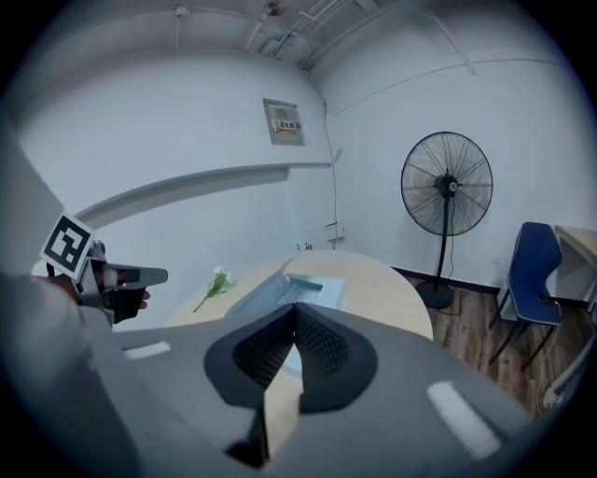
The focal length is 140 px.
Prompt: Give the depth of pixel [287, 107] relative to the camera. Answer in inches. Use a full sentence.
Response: The depth of pixel [287, 107] is 49.3 in.

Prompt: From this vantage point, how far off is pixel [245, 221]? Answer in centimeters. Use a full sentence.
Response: The camera is separated from pixel [245, 221] by 128.8 cm.

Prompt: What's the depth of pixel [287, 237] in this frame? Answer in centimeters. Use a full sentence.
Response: From the viewpoint of this photo, pixel [287, 237] is 157.0 cm away.

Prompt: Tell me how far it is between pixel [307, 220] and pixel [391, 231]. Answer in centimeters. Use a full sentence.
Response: Between pixel [307, 220] and pixel [391, 231], the distance is 97.0 cm.

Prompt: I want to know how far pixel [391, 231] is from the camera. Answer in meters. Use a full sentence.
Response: The camera sees pixel [391, 231] at a depth of 1.418 m.

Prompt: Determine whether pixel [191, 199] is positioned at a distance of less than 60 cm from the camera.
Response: No

